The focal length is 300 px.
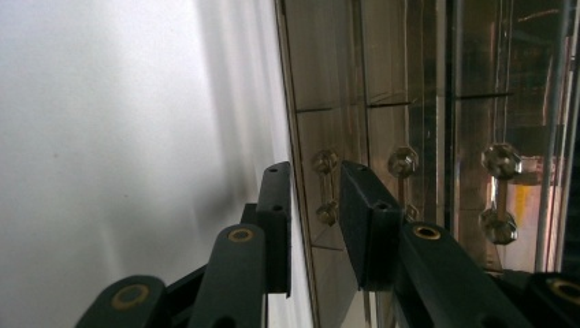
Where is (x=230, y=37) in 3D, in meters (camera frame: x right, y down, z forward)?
(-0.021, -0.047, 0.108)

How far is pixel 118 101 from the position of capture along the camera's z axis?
73mm

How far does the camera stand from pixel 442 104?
0.113 m

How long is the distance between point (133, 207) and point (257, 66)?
0.075 metres

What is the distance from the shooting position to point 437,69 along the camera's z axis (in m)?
0.111

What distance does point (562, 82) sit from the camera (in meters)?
0.097

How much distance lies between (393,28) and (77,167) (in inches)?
4.48

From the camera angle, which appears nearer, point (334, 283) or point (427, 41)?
point (427, 41)

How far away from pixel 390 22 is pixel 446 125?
0.149 feet

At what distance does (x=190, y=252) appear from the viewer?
9.5cm

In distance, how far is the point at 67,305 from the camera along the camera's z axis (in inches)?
2.54

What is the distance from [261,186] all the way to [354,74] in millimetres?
70

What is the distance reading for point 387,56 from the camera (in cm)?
11.8

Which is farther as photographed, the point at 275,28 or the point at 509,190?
the point at 275,28

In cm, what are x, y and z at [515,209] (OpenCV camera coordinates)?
(8.5, 1.7, 11.1)

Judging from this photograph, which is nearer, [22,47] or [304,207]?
[22,47]

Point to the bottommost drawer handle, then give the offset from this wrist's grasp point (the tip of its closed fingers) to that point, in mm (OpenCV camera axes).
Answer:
(326, 186), offset (8, 2, 27)

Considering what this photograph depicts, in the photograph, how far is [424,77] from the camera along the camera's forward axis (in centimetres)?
11.4
